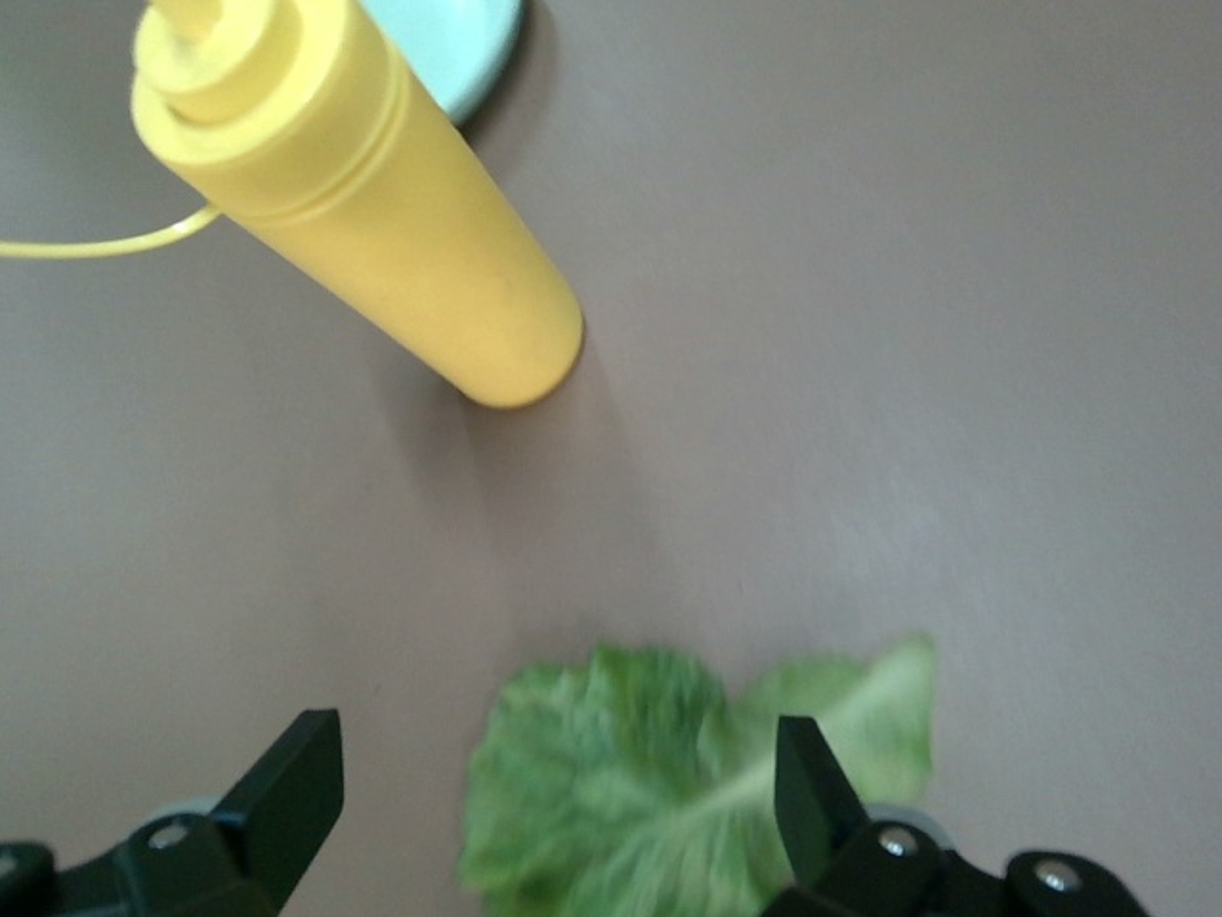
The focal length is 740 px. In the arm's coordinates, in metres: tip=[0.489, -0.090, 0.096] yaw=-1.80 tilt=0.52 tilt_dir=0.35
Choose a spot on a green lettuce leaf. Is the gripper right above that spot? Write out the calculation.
Green lettuce leaf: at (621, 782)
Where the gripper would land: (668, 718)
Offset right in the image ~ -0.014 m
Offset up in the image ~ -0.020 m
Image right, in the arm's axes = (cos(yaw), sin(yaw)) = (cos(-1.80), sin(-1.80)) = (-0.227, -0.974)
Image up, in the arm's axes = (-sin(yaw), cos(yaw)) = (0.974, -0.227)
Move = offset right * image right + offset up * image up = -0.014 * (-0.227, -0.974) + (-0.020) * (0.974, -0.227) = (-0.016, 0.018) m
Target = tip + move = (0.489, -0.090) + (-0.016, 0.018) = (0.473, -0.072) m
Length of the move = sqrt((-0.016)**2 + 0.018**2) = 0.024 m
Lined up (within 0.02 m)? 0.024 >= 0.02, so no
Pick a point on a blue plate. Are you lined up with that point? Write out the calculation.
Blue plate: at (455, 42)
Where the gripper would land: (668, 718)
Offset right in the image ~ -0.100 m
Offset up in the image ~ 0.331 m
Image right, in the arm's axes = (cos(yaw), sin(yaw)) = (cos(-1.80), sin(-1.80)) = (-0.227, -0.974)
Image up, in the arm's axes = (-sin(yaw), cos(yaw)) = (0.974, -0.227)
Move = offset right * image right + offset up * image up = -0.100 * (-0.227, -0.974) + 0.331 * (0.974, -0.227) = (0.345, 0.022) m
Target = tip + move = (0.489, -0.090) + (0.345, 0.022) = (0.834, -0.068) m
Length of the move = sqrt(0.345**2 + 0.022**2) = 0.346 m
Lined up (within 0.02 m)? 0.346 >= 0.02, so no
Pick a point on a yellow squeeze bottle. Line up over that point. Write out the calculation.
Yellow squeeze bottle: at (281, 106)
Where the gripper would land: (668, 718)
Offset right in the image ~ -0.046 m
Offset up in the image ~ 0.133 m
Image right, in the arm's axes = (cos(yaw), sin(yaw)) = (cos(-1.80), sin(-1.80)) = (-0.227, -0.974)
Image up, in the arm's axes = (-sin(yaw), cos(yaw)) = (0.974, -0.227)
Move = offset right * image right + offset up * image up = -0.046 * (-0.227, -0.974) + 0.133 * (0.974, -0.227) = (0.140, 0.015) m
Target = tip + move = (0.489, -0.090) + (0.140, 0.015) = (0.629, -0.075) m
Length of the move = sqrt(0.140**2 + 0.015**2) = 0.141 m
Lined up already (within 0.02 m)? 0.141 >= 0.02, so no
